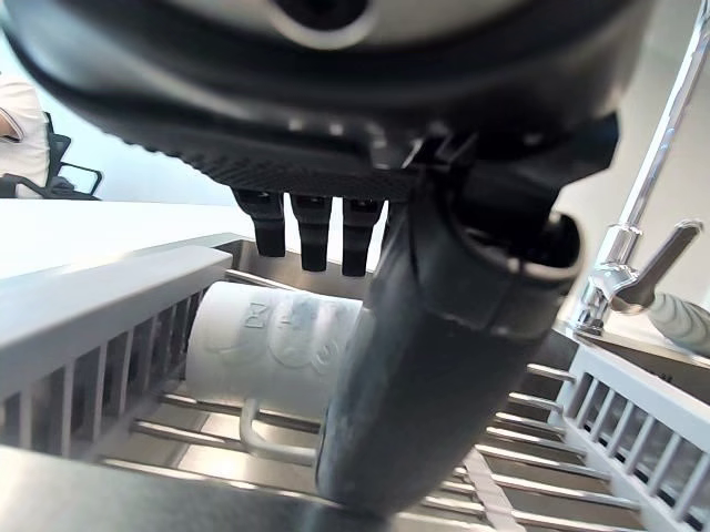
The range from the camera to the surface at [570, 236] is 0.057 m.
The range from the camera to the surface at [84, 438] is 0.119 m.
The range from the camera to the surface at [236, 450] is 0.166 m.
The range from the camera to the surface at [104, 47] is 0.045 m.
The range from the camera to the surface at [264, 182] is 0.082 m.
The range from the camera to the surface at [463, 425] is 0.065 m.
